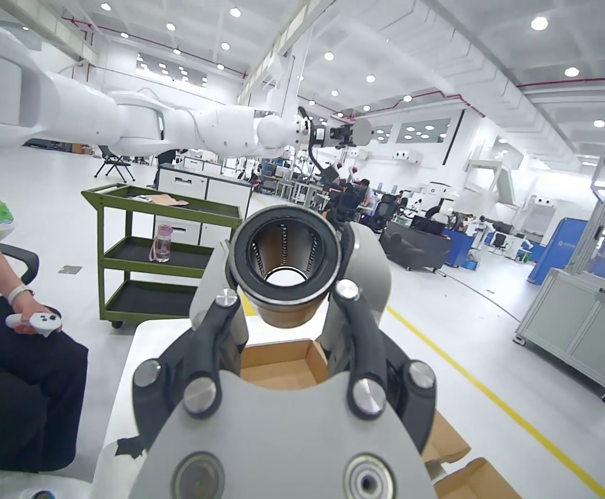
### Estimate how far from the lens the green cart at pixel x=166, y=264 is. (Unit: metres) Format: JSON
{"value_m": 1.251}

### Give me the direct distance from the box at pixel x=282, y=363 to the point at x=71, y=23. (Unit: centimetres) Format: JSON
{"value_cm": 893.6}

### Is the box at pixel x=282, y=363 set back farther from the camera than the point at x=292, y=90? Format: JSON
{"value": false}

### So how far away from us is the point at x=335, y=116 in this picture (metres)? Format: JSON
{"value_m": 6.251}

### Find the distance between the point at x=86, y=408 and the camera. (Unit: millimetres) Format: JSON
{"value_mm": 844}

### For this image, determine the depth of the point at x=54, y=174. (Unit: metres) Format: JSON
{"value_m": 3.692}

